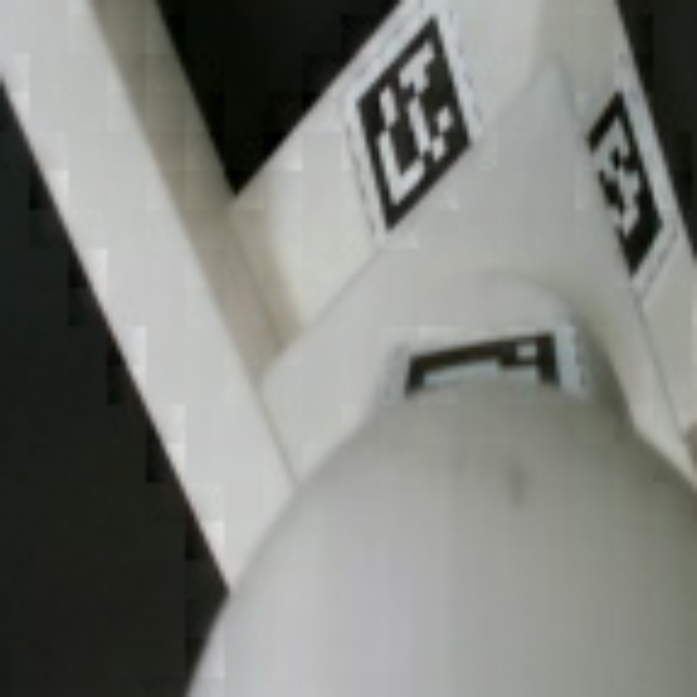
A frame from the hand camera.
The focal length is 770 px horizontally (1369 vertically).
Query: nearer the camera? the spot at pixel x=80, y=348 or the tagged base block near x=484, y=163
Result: Closer: the tagged base block near x=484, y=163
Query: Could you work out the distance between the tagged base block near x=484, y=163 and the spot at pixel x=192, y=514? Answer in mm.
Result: About 116 mm apart.
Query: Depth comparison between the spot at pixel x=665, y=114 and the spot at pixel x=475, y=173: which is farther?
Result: That would be the spot at pixel x=665, y=114.
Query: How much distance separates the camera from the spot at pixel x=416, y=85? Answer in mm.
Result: The spot at pixel x=416, y=85 sits about 165 mm away.
